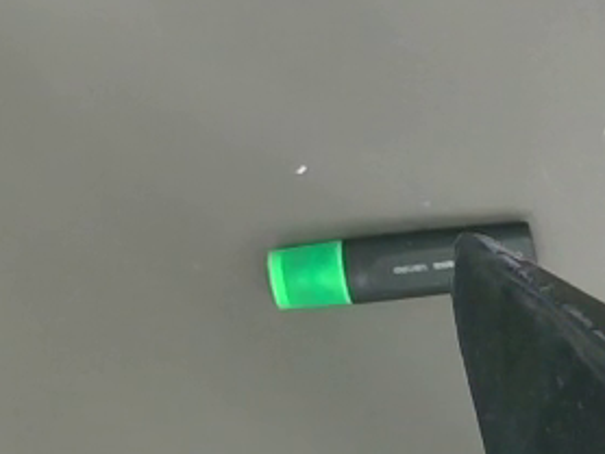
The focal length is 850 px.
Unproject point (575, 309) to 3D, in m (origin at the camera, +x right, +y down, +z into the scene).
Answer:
(0.034, 0.010, 0.112)

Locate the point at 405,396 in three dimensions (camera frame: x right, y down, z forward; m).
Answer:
(0.043, 0.071, 0.376)

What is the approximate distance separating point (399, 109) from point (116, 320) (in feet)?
0.56

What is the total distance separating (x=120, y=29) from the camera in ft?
1.23

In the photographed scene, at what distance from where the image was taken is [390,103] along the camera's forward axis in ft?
1.14

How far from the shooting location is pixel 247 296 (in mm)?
386

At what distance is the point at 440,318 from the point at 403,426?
0.05 meters

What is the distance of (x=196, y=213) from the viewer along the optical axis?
384mm

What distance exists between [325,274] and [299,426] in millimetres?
81

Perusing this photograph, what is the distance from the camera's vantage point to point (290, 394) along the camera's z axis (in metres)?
0.39

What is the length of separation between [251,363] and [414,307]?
0.264 ft

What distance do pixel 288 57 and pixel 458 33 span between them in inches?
2.74

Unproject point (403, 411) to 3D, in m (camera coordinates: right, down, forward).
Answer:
(0.042, 0.078, 0.378)

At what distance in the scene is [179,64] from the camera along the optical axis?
0.37m

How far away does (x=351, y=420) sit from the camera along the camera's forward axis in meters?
0.39

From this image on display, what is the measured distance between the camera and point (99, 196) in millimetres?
396

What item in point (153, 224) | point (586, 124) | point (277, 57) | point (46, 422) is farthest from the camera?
point (46, 422)

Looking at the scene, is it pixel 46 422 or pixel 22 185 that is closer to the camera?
pixel 22 185

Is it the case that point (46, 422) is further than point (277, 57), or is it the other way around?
point (46, 422)

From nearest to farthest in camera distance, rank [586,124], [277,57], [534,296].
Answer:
[534,296] < [586,124] < [277,57]

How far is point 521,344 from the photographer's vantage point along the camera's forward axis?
12.2 cm

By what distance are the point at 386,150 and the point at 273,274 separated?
70mm

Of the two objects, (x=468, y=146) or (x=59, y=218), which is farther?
(x=59, y=218)
